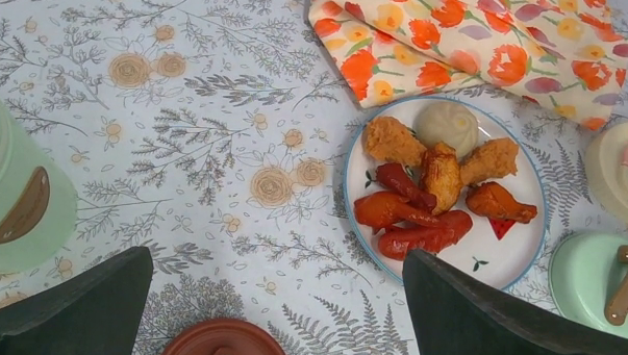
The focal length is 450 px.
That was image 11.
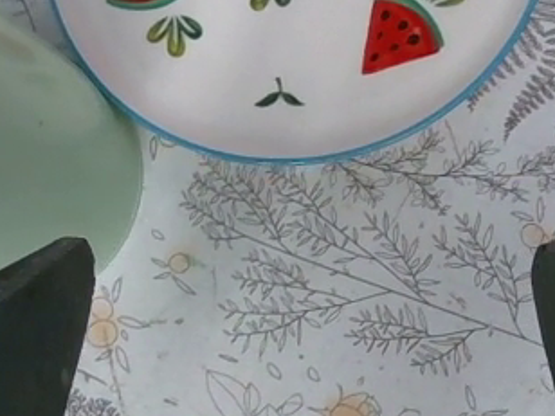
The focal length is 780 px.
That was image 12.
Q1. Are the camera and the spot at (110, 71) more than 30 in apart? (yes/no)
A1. No

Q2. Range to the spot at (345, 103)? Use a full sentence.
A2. From the viewpoint of this photo, the spot at (345, 103) is 12.0 in away.

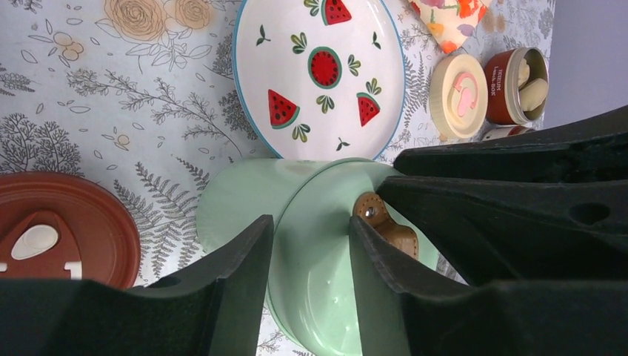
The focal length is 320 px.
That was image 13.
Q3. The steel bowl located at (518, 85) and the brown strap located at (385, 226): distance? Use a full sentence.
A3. The brown strap located at (385, 226) lies at a distance from the steel bowl located at (518, 85) of about 18.2 in.

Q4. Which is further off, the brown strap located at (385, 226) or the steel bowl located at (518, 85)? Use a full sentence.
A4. From the camera's viewpoint, the farther of the brown strap located at (385, 226) and the steel bowl located at (518, 85) is the steel bowl.

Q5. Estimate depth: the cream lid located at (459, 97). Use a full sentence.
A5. The cream lid located at (459, 97) has a depth from the camera of 17.1 in.

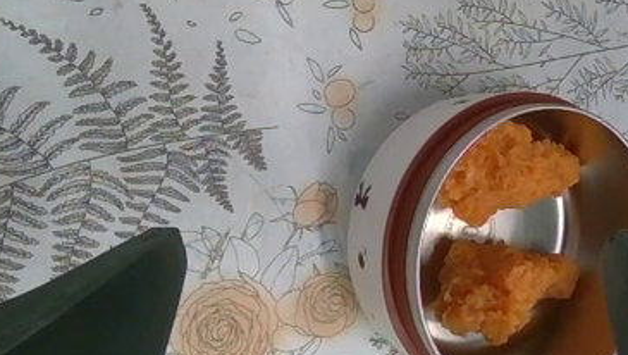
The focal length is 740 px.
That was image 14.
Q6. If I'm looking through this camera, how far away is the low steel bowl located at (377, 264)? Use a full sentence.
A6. Relative to the camera, the low steel bowl located at (377, 264) sits at a depth of 10.1 in.

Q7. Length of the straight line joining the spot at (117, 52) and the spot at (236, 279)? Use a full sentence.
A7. Between the spot at (117, 52) and the spot at (236, 279), the distance is 3.6 in.

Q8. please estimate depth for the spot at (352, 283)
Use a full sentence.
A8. By my estimate, the spot at (352, 283) is 11.2 in from the camera.

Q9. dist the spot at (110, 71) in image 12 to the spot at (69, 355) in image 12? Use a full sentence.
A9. distance from the spot at (110, 71) in image 12 to the spot at (69, 355) in image 12 is roughly 7.7 in

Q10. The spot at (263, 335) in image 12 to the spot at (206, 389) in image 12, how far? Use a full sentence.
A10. From the spot at (263, 335) in image 12 to the spot at (206, 389) in image 12 it is 1.2 in.

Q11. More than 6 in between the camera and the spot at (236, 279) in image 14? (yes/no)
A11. Yes

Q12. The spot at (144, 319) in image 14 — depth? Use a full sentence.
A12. The camera is separated from the spot at (144, 319) in image 14 by 5.3 in.

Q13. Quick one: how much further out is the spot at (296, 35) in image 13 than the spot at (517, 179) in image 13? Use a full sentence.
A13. Taking the spot at (517, 179) in image 13 as the reference, the spot at (296, 35) in image 13 is farther away by 6.1 in.

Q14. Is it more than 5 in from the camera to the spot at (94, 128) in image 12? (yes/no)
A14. Yes

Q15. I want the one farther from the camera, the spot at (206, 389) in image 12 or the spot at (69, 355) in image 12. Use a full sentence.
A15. Measured from the camera, the farther of the spot at (206, 389) in image 12 and the spot at (69, 355) in image 12 is the spot at (206, 389) in image 12.

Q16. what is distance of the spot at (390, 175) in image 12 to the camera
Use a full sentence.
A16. The camera is separated from the spot at (390, 175) in image 12 by 12.2 in.

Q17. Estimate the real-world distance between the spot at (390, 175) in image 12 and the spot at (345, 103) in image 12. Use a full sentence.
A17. A string stretched from the spot at (390, 175) in image 12 to the spot at (345, 103) in image 12 would measure 1.3 in.

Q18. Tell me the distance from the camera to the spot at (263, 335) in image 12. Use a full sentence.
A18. The spot at (263, 335) in image 12 has a depth from the camera of 12.3 in.

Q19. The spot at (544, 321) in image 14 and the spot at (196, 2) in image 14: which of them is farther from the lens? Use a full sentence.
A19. Of the two, the spot at (544, 321) in image 14 and the spot at (196, 2) in image 14, the farther is the spot at (544, 321) in image 14.

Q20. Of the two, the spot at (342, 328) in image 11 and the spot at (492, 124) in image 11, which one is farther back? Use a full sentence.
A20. Of the spot at (342, 328) in image 11 and the spot at (492, 124) in image 11, the one with the larger depth is the spot at (492, 124) in image 11.

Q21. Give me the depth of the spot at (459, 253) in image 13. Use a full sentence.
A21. The distance between the lens and the spot at (459, 253) in image 13 is 5.7 in.

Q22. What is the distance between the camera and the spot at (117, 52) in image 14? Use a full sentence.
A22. The spot at (117, 52) in image 14 is at a depth of 10.1 in.

